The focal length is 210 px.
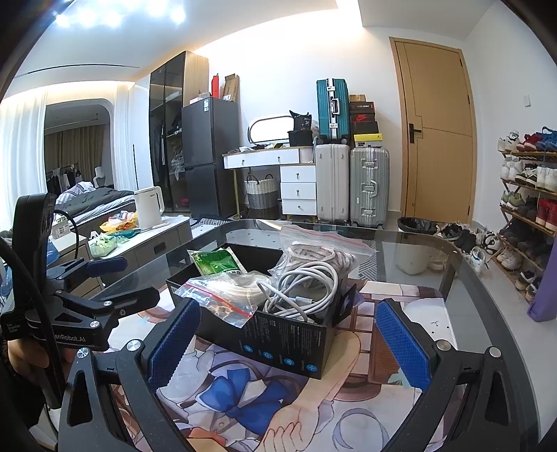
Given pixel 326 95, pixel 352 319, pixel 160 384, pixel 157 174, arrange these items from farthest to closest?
pixel 157 174, pixel 326 95, pixel 352 319, pixel 160 384

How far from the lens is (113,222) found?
99.0cm

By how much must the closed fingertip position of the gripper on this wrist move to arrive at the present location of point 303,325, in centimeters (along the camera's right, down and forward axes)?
(0.9, 2.6, 2.0)

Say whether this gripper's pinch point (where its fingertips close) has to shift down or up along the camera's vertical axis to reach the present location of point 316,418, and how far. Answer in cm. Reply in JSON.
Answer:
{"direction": "down", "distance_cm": 11.0}

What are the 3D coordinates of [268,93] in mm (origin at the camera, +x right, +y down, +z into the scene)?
(-242, -1750, 2093)

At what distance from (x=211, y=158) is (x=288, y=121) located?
940mm

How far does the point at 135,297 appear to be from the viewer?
0.435 feet

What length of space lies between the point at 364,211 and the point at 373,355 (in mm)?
1747

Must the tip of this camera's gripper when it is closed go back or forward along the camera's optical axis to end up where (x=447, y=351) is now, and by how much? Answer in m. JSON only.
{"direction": "back", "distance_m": 0.075}

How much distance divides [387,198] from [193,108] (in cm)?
229.0

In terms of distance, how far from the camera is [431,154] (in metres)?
1.770

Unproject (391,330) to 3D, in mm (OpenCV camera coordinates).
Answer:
(48, 41, 85)

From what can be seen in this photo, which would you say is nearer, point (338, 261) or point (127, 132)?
point (338, 261)

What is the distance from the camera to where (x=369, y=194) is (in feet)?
5.629

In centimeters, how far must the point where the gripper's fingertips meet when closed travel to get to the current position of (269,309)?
6.8

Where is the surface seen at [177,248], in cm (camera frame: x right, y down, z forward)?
(-28.6, 1.9, 49.7)

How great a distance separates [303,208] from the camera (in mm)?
2034

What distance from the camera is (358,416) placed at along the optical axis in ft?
0.415

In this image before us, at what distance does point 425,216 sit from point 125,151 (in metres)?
4.399

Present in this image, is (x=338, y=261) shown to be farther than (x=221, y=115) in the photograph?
No

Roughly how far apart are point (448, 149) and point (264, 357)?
253.6 centimetres

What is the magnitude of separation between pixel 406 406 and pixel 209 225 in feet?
7.582

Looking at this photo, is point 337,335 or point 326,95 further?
point 326,95

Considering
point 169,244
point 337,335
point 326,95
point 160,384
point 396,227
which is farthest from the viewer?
point 396,227

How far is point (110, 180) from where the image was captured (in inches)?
111.65

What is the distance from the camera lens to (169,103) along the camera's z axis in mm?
2112

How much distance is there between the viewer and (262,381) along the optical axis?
170 mm
